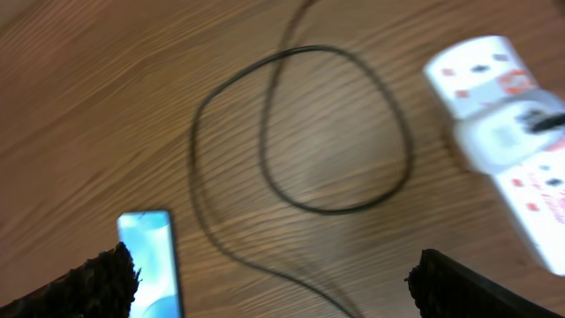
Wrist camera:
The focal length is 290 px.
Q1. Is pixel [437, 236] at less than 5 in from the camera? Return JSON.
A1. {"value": false}

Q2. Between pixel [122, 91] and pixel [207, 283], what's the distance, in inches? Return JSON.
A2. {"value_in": 10.2}

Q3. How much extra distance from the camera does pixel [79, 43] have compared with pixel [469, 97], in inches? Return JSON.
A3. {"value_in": 5.3}

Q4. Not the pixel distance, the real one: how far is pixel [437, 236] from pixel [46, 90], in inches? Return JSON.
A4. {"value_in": 20.3}

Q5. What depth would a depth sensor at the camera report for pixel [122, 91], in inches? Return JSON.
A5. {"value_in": 14.1}

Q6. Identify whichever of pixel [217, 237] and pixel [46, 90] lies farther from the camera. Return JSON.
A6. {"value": "pixel [46, 90]"}

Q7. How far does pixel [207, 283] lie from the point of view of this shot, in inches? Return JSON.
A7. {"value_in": 13.2}

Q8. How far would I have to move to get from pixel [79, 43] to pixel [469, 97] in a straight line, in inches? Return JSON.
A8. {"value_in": 18.0}

